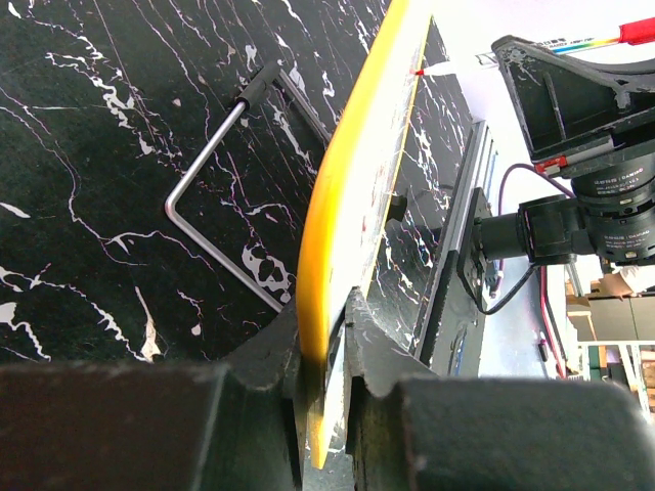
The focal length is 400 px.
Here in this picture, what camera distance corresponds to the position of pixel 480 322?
54.8cm

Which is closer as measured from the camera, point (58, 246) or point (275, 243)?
point (58, 246)

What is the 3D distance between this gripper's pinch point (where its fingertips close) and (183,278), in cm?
9.4

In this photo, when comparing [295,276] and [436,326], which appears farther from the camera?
[436,326]

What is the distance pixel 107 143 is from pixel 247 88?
0.11m

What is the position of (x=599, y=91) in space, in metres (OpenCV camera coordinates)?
(0.180, -0.105, 0.263)

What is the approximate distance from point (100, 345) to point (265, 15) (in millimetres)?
255

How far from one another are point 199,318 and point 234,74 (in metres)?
0.16

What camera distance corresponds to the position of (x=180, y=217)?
8.32 inches

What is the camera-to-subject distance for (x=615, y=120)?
0.869 ft

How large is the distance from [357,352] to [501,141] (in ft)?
2.70

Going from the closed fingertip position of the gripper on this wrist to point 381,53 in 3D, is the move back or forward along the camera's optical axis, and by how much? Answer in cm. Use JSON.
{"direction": "back", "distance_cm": 5.9}

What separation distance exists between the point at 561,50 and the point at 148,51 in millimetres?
256

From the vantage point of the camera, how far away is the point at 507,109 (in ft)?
2.46

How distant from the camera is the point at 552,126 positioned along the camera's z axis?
0.931 ft

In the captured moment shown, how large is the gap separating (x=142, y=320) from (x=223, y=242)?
6.4 centimetres

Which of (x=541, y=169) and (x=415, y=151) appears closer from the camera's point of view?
(x=541, y=169)

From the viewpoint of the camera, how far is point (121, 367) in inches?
1.35

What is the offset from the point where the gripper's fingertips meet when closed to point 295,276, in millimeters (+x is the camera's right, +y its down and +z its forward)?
(-21, 0, 125)

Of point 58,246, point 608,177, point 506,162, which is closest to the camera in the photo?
point 58,246

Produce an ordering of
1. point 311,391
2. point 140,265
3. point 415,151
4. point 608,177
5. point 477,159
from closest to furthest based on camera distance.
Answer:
point 311,391 → point 140,265 → point 608,177 → point 415,151 → point 477,159

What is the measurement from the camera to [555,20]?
24.49 inches

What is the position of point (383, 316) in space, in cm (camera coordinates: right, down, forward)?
(4.9, 6.0, 35.8)

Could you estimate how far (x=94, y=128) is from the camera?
0.601 feet

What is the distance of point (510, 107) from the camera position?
0.74 metres

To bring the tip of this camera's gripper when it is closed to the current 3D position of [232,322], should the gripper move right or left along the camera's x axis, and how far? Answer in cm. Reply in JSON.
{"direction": "left", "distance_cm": 5.3}

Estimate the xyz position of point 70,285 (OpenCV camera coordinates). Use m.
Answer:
(-0.108, 0.015, 0.165)
